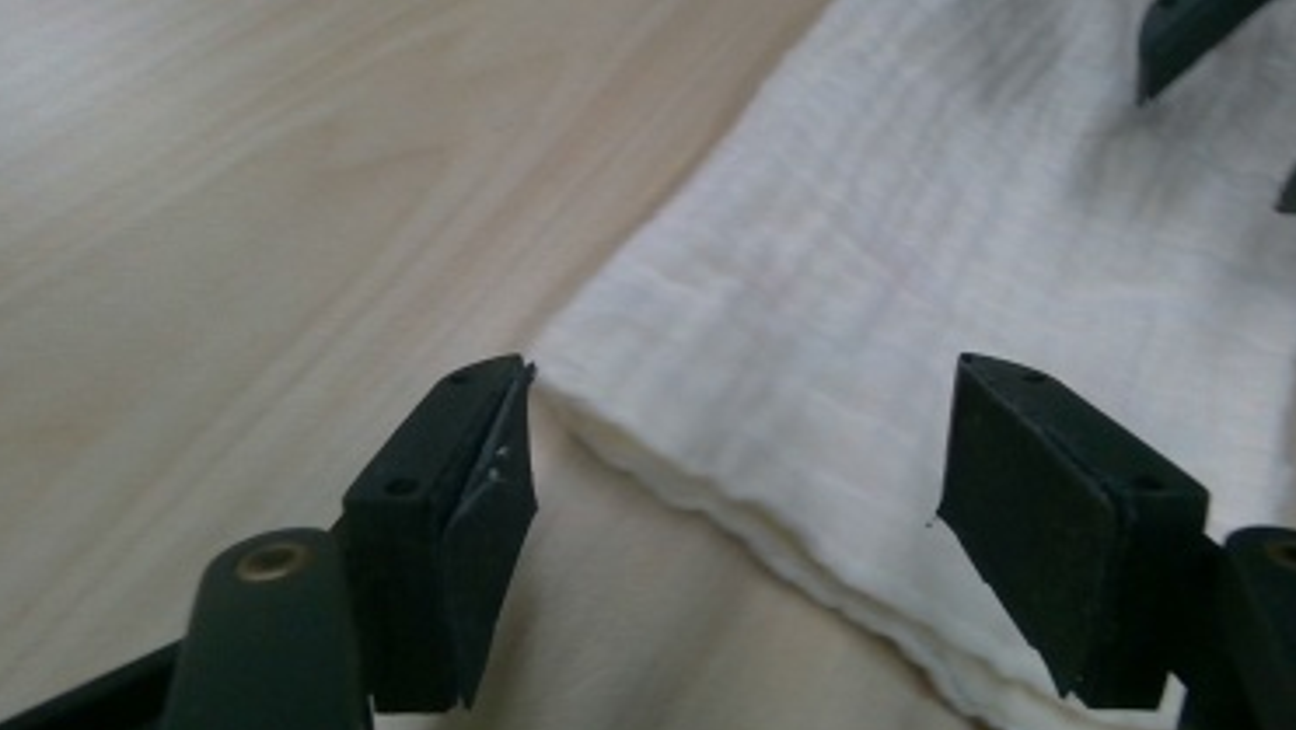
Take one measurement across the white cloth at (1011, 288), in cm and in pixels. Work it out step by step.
Physical size: about 13.5 cm
Edges: (705, 163), (1287, 402)
Size in pixels = sqrt((1287 - 705)^2 + (402 - 163)^2) = 629 px
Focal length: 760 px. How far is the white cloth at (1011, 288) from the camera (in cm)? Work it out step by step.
Distance from the camera = focal length * physical size / size in pixels = 760 * 13.5 / 629 = 16.3 cm
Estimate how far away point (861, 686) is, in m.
0.12
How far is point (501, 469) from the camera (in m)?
0.09
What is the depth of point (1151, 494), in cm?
6.3
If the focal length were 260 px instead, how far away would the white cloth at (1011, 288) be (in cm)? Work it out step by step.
Distance from the camera = focal length * physical size / size in pixels = 260 * 13.5 / 629 = 5.6 cm
